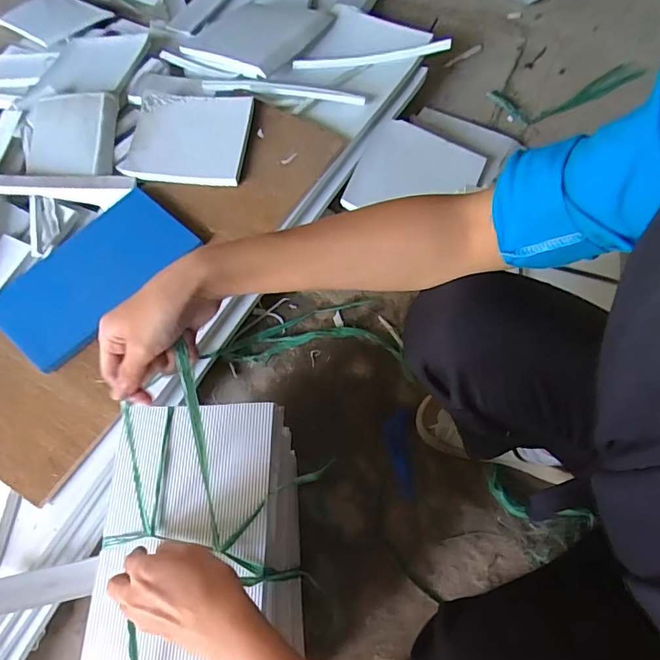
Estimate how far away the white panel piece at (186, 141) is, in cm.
77.0
